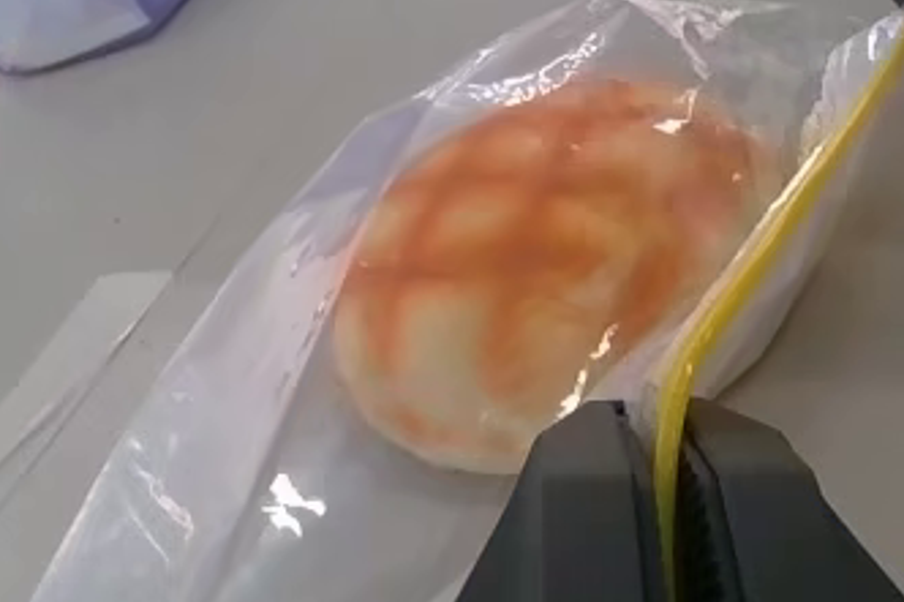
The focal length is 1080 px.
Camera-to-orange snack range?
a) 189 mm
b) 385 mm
a
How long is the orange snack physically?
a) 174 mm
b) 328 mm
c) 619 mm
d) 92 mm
d
